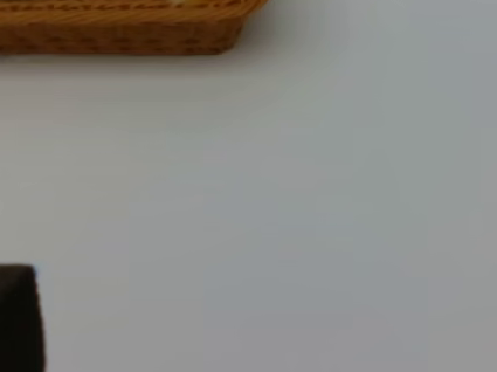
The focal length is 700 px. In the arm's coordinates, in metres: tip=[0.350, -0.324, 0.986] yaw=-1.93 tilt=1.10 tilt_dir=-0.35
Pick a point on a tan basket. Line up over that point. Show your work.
Tan basket: at (76, 15)
Going straight down, the gripper lands: below the picture
Offset right in the picture ≈ -0.139 m
Offset up in the picture ≈ 0.306 m
Picture right, in the arm's axes = (cos(yaw), sin(yaw)) = (cos(-1.93), sin(-1.93)) = (-0.352, -0.936)
Picture up, in the arm's axes = (-sin(yaw), cos(yaw)) = (0.936, -0.352)
Move = offset right * picture right + offset up * picture up = -0.139 * (-0.352, -0.936) + 0.306 * (0.936, -0.352) = (0.335, 0.022) m
Target = tip + move = (0.350, -0.324) + (0.335, 0.022) = (0.685, -0.302) m
Distance to move = sqrt(0.335^2 + 0.022^2) = 0.336 m
Lined up already (within 0.02 m)? 0.336 >= 0.02, so no
